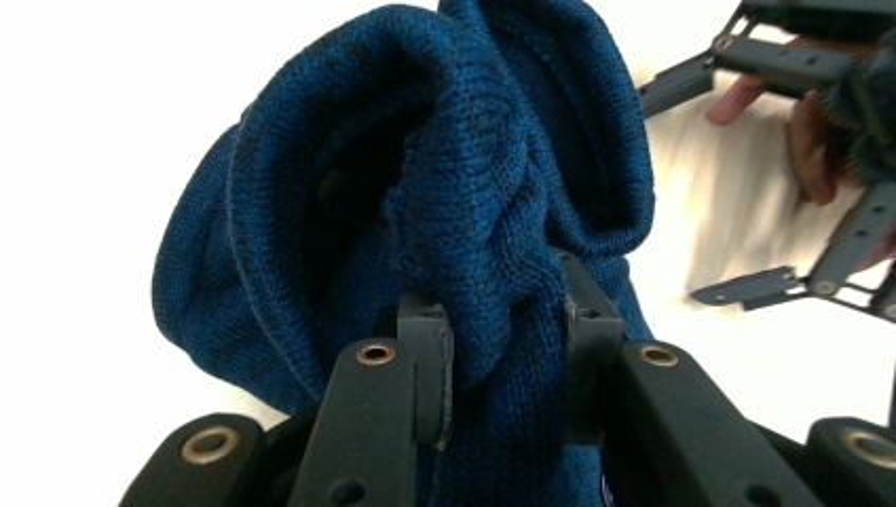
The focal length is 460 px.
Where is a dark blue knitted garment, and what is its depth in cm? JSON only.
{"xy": [430, 153], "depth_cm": 7.7}
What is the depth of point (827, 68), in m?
0.18
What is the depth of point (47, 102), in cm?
18.4
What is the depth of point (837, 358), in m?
0.23
